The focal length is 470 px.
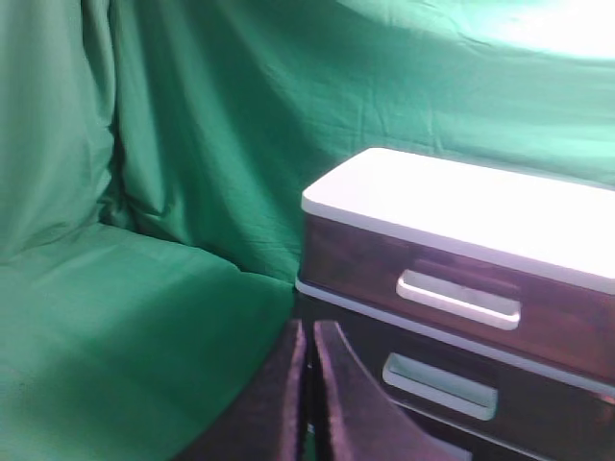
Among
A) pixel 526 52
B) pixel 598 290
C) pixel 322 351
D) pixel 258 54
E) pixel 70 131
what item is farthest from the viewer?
pixel 70 131

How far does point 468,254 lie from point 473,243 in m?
0.01

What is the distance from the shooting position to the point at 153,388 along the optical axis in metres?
0.59

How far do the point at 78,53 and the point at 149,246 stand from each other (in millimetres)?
375

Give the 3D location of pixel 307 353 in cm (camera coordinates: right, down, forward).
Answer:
(-0.1, 3.0, 10.2)

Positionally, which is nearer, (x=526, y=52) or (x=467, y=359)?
(x=467, y=359)

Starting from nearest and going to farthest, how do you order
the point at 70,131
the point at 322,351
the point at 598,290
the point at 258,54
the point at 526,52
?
1. the point at 322,351
2. the point at 598,290
3. the point at 526,52
4. the point at 258,54
5. the point at 70,131

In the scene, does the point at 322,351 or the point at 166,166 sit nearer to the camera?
the point at 322,351

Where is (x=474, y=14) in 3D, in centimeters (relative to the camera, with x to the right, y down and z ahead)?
(19.7, -23.8, 56.9)

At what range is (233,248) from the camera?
0.87 metres

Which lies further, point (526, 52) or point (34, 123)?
point (34, 123)

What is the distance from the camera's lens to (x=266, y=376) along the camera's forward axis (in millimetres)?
86

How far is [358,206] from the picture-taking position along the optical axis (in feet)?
1.56

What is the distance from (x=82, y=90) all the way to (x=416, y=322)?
0.76 metres

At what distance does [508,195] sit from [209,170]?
0.51 m

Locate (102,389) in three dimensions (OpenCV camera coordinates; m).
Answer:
(-0.256, 0.218, 0.587)

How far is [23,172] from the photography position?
2.773 ft

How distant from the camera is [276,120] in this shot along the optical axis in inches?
29.42

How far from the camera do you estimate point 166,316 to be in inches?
28.58

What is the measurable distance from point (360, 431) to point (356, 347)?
43.3 centimetres

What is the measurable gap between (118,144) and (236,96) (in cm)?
33.3

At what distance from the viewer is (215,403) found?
0.57 m

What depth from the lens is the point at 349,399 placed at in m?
0.08
